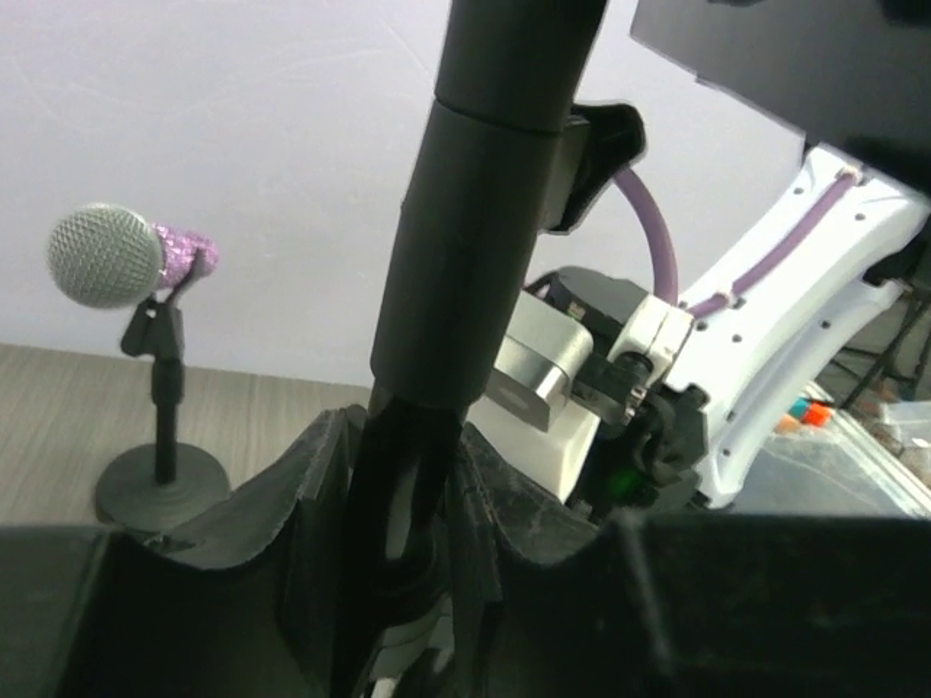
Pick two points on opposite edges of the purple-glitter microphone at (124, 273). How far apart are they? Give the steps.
Actual size ~ 4.4 cm
Edges: (113, 307), (144, 220)
Size in the image = sqrt((144 - 113)**2 + (307 - 220)**2) = 92 px
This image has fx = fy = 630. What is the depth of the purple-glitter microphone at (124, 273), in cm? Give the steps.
Distance = focal length * actual size / size in the image = 630 * 4.4 / 92 = 30.1 cm
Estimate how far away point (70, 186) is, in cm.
59.8
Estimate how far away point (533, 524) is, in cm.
7.8
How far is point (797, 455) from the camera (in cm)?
81.5
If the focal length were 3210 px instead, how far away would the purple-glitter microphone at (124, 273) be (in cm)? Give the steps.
Distance = focal length * actual size / size in the image = 3210 * 4.4 / 92 = 153.5 cm
